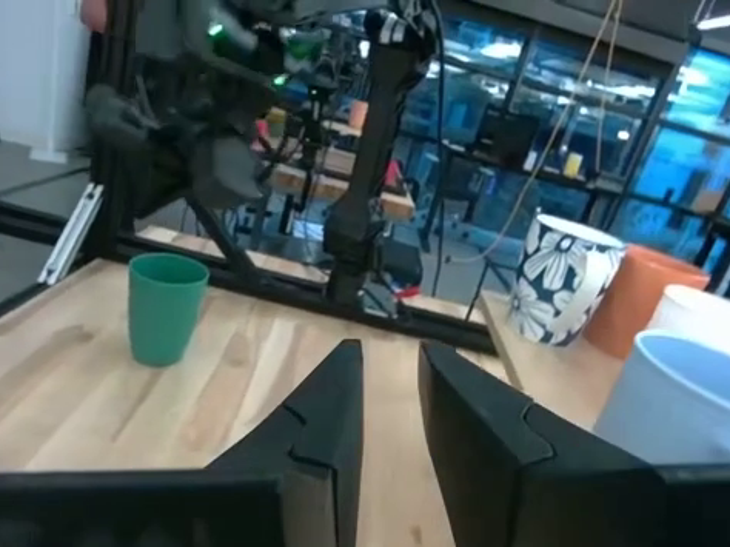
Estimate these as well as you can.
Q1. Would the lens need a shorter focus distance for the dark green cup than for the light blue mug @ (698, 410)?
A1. No

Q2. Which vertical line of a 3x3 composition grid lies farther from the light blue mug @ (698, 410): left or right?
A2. Left

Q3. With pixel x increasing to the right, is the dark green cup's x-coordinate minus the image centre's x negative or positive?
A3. Negative

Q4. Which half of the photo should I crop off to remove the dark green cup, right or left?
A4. Left

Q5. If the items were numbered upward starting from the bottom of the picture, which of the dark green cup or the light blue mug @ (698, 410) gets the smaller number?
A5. The light blue mug

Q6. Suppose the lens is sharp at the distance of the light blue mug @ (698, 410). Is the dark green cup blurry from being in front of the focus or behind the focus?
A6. Behind the focus

